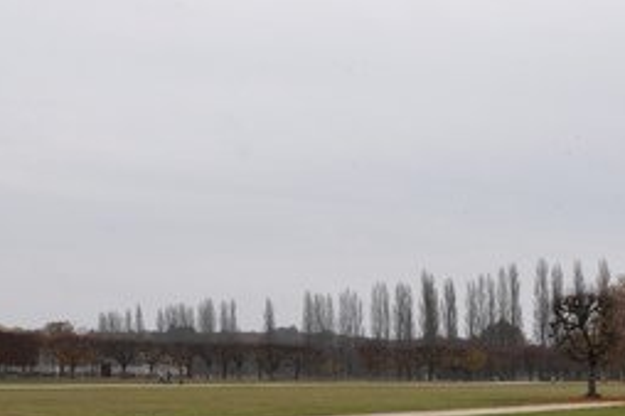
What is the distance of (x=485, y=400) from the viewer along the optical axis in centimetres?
7059

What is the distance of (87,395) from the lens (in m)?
72.7

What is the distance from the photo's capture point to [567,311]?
260ft

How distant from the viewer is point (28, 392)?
76.6 m

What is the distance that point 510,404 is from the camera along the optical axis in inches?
2461
